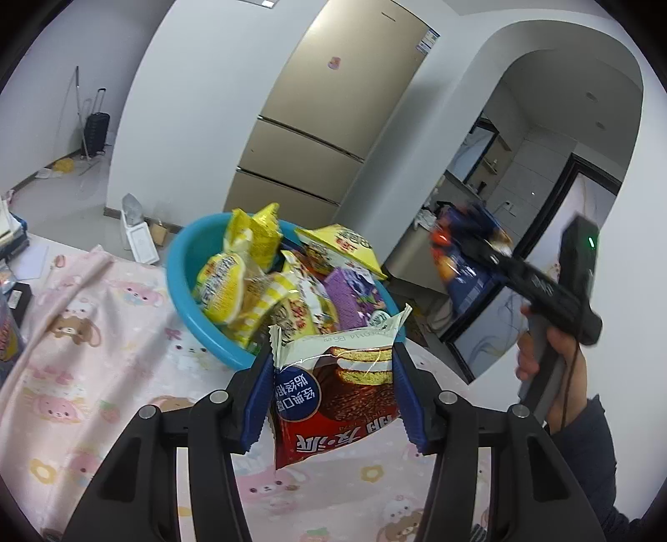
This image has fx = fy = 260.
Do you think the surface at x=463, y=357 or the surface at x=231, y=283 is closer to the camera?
the surface at x=231, y=283
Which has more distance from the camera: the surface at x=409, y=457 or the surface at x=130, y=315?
the surface at x=409, y=457
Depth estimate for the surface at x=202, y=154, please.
50.7 inches
